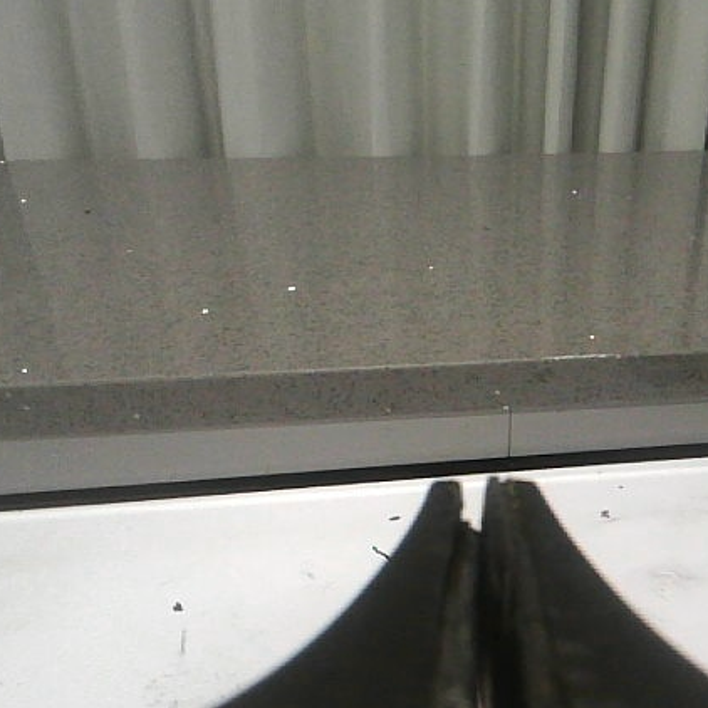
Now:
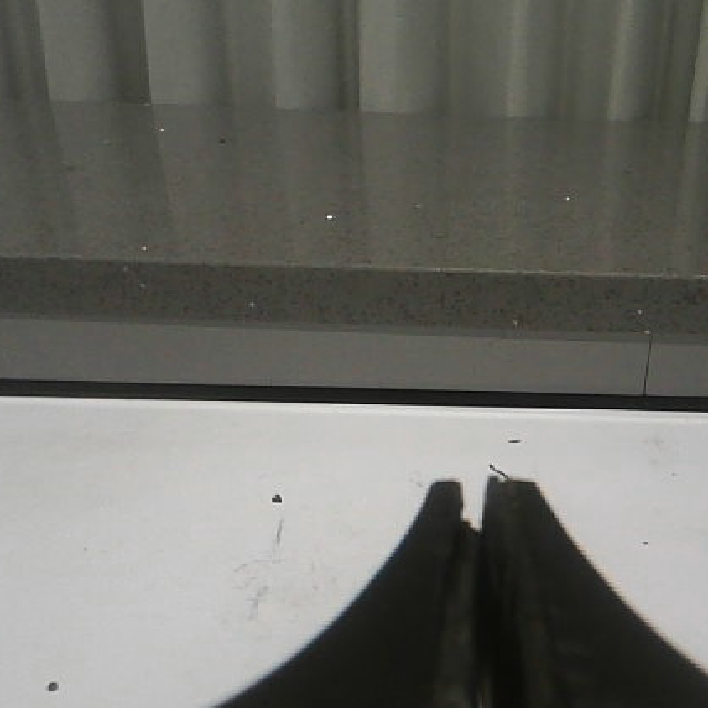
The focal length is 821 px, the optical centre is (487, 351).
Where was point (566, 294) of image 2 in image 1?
[431, 382]
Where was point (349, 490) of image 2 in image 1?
[246, 590]
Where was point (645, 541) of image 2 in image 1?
hidden
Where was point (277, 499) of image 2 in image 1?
[178, 607]
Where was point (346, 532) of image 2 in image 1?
[245, 635]
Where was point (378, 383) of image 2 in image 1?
[265, 472]
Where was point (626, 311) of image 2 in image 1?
[486, 391]
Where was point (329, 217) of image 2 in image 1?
[205, 311]
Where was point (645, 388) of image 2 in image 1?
[509, 450]
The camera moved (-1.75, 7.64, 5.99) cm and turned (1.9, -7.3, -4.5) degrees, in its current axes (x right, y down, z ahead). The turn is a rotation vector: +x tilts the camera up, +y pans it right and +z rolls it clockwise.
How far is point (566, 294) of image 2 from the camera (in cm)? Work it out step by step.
In image 1: (431, 382)
Lens distortion: small
With the camera's turn undone = (431, 382) rotated by (-1.9, 7.3, 4.5) degrees = (532, 409)
Shift in y = 409 - 294 = 115 px
Pixels from centre = 409 - 351 = 58 px
Depth = (focal length * move down - pixels from centre * move ahead) / shift = (821 * 7.64 - 58 * 5.99) / 115 = (6272.44 - 347.42) / 115 = 5925.02 / 115 = 51.5 cm
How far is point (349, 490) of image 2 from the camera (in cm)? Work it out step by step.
In image 1: (246, 590)
Lens distortion: small
With the camera's turn undone = (246, 590) rotated by (-1.9, 7.3, 4.5) degrees = (336, 597)
Shift in y = 597 - 490 = 107 px
Pixels from centre = 597 - 351 = 246 px
Depth = (focal length * move down - pixels from centre * move ahead) / shift = (821 * 7.64 - 246 * 5.99) / 107 = (6272.44 - 1473.54) / 107 = 4798.9 / 107 = 44.8 cm
